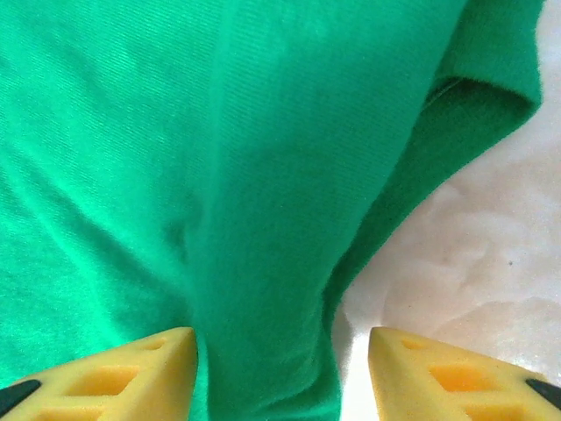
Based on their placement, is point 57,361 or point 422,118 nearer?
point 422,118

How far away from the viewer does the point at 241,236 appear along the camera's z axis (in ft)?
0.26

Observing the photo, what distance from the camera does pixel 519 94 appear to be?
74 millimetres

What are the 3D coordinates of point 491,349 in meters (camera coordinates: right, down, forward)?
(0.055, 0.035, 0.089)

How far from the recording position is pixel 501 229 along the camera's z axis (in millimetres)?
84

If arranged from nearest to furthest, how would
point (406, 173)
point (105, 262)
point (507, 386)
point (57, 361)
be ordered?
point (507, 386), point (406, 173), point (105, 262), point (57, 361)

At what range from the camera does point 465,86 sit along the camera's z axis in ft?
0.25

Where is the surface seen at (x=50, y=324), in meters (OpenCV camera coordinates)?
(-0.089, 0.043, 0.132)

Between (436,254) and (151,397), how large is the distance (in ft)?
0.24

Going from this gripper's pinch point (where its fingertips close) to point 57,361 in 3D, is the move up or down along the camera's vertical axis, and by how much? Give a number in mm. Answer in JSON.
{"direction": "down", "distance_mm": 23}

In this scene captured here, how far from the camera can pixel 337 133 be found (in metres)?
0.07

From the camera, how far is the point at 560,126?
77 mm

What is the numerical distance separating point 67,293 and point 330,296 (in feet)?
0.32

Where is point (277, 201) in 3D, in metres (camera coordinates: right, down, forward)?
(-0.001, -0.003, 0.075)

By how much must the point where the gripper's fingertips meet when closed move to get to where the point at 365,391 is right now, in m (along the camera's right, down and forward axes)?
(0.025, 0.018, 0.010)

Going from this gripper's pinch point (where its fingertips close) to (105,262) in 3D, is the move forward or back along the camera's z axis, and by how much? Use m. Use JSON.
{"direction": "forward", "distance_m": 0.021}

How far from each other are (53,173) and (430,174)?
0.12 metres

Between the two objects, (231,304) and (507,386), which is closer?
(507,386)

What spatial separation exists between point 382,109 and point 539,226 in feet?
0.16

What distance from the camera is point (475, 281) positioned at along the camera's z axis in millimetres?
88

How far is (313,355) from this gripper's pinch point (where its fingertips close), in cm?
1.0

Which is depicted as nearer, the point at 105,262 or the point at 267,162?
the point at 267,162

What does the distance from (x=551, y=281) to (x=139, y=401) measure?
0.309 feet

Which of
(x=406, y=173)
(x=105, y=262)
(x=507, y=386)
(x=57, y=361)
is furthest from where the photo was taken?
(x=57, y=361)

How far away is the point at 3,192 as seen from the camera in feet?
0.40

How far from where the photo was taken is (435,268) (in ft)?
0.30

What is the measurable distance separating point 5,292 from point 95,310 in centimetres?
3.8
